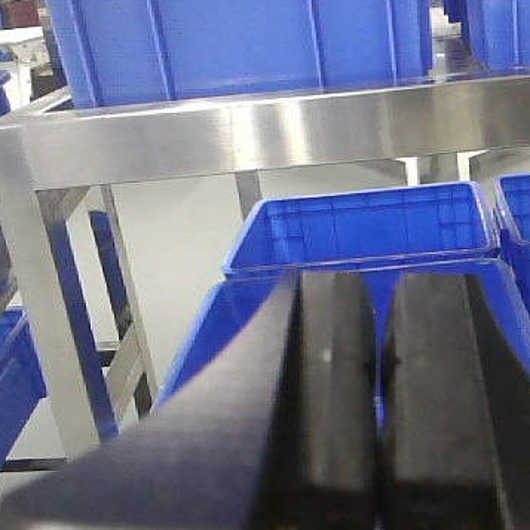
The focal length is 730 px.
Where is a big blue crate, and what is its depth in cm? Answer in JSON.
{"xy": [434, 221], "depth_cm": 145.6}
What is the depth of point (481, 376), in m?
0.089
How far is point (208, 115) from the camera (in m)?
0.606
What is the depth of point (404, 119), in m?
0.602
